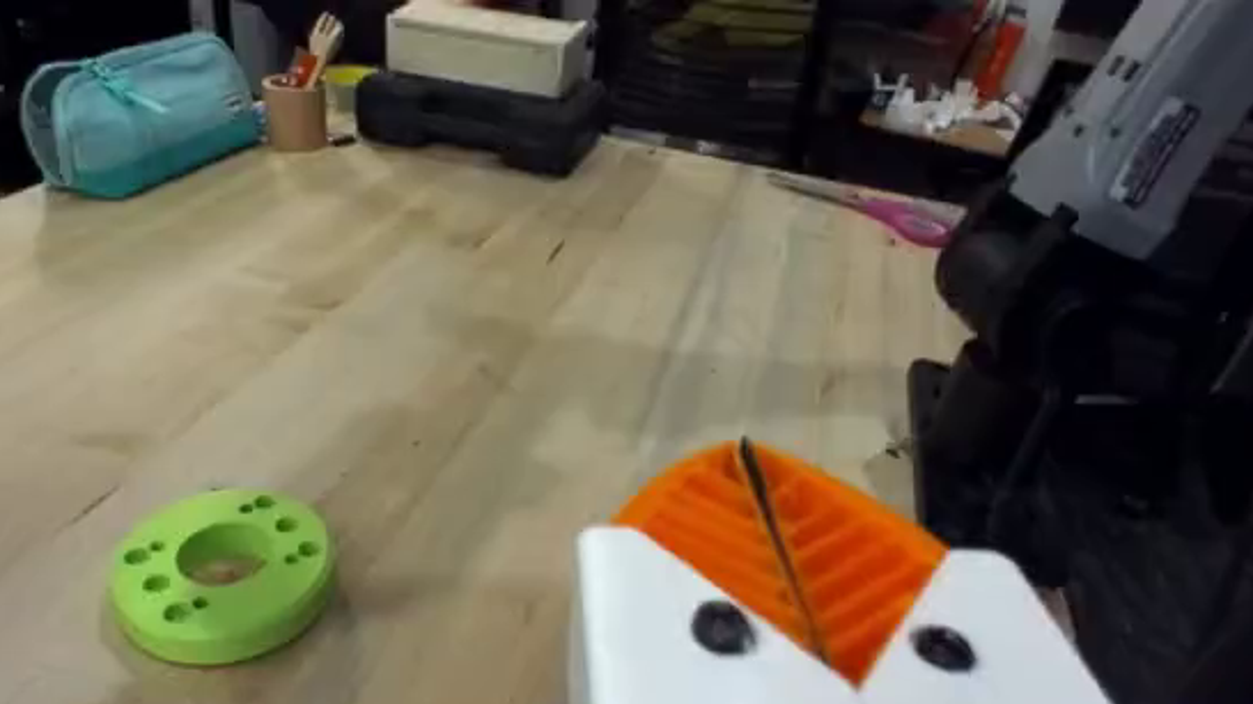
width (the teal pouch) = 4.3 inches
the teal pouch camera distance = 26.4 inches
